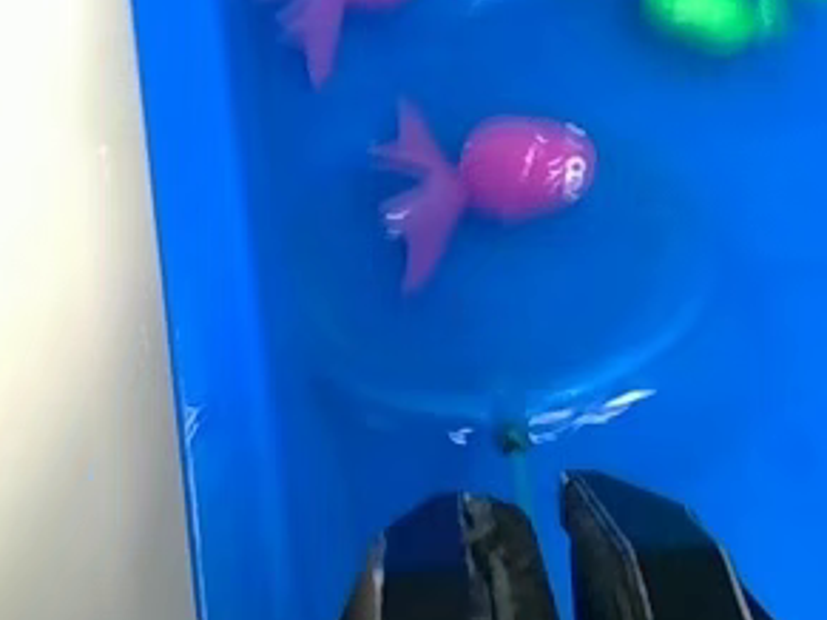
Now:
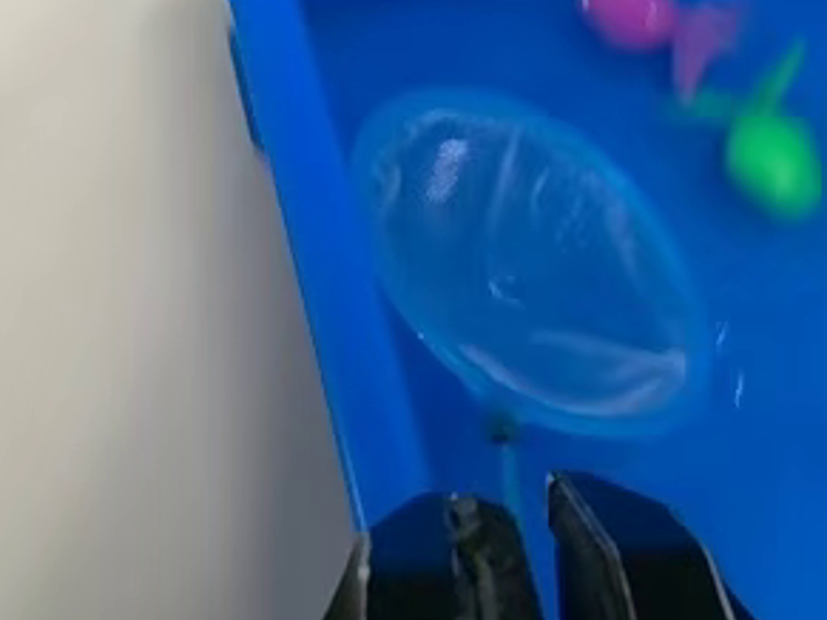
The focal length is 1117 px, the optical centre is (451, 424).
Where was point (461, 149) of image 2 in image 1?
moved
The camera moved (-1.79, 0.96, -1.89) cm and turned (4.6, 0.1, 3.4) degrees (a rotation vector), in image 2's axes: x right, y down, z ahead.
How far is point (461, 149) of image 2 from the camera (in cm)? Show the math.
In image 1: it moved, so can't triangulate
Depth ≈ 20.2 cm
